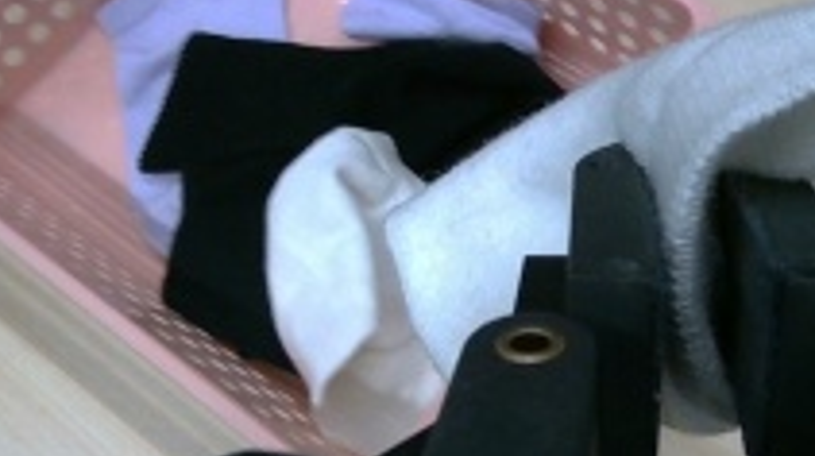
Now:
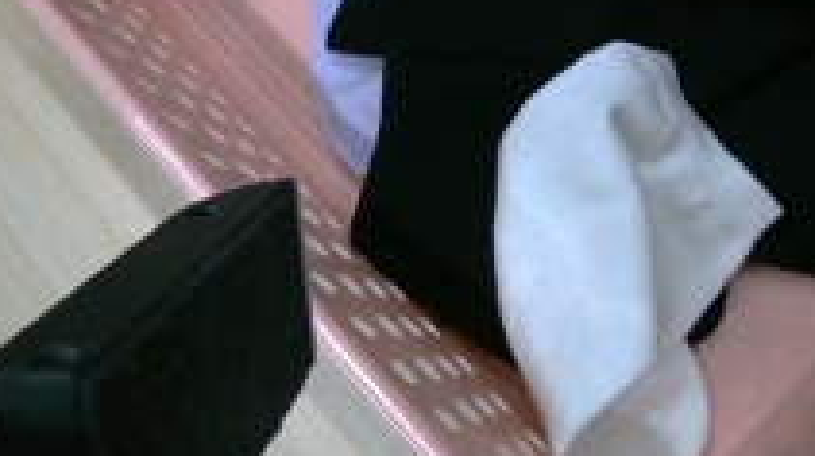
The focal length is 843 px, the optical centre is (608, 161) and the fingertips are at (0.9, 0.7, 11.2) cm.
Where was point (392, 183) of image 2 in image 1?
[193, 254]
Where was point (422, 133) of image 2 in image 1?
[212, 215]
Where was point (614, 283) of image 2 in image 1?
[347, 283]
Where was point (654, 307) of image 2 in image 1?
[376, 293]
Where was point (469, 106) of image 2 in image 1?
[244, 190]
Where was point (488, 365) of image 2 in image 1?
[278, 377]
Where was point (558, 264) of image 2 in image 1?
[310, 281]
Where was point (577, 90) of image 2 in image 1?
[312, 161]
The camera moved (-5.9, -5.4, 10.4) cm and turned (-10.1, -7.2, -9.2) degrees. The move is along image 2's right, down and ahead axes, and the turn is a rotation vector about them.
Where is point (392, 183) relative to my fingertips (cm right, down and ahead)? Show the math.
Match in image 1: (193, 254)
Lens distortion: small
Without the rotation = (193, 254) rotated by (10.1, 7.2, 9.2) degrees = (319, 48)
Shift in y = 48 - 183 = -135 px
Pixels from centre = 48 - 161 = -113 px
Depth = (focal length * move down - pixels from centre * move ahead) / shift = (843 * (-5.4) - (-113) * 10.4) / (-135) = (-4552.2 - (-1175.2)) / (-135) = -3377 / (-135) = 25.0 cm
Right of the camera = (x - centre x) * depth / focal length = (392 - 608) * 25.0 / 843 = -6.4 cm
Down from the camera = (y - centre y) * depth / focal length = (183 - 161) * 25.0 / 843 = 0.7 cm
From the fingertips = (right, down, depth) - fingertips = (-6.4, 0.7, 25.0) - (0.9, 0.7, 11.2) = (-7.3, 0.0, 13.8) cm
Between the fingers? no
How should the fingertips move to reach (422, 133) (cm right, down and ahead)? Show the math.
Match in image 1: (212, 215)
Lens distortion: small
Without the rotation = (212, 215) rotated by (10.1, 7.2, 9.2) degrees = (340, 14)
Shift in y = 14 - 133 = -119 px
Pixels from centre = 14 - 161 = -147 px
Depth = (focal length * move down - pixels from centre * move ahead) / shift = (843 * (-5.4) - (-147) * 10.4) / (-119) = (-4552.2 - (-1528.8)) / (-119) = -3023.4 / (-119) = 25.4 cm
Right of the camera = (x - centre x) * depth / focal length = (422 - 608) * 25.4 / 843 = -5.6 cm
Down from the camera = (y - centre y) * depth / focal length = (133 - 161) * 25.4 / 843 = -0.8 cm
From the fingertips = (right, down, depth) - fingertips = (-5.6, -0.8, 25.4) - (0.9, 0.7, 11.2) = (-6.5, -1.5, 14.2) cm
Between the fingers? no
